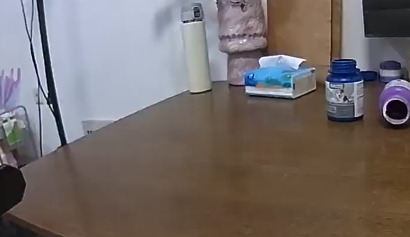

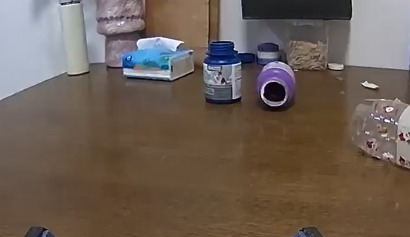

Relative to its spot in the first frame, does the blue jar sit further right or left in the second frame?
Left
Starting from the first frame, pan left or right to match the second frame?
Right
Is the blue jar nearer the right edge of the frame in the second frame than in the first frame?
No
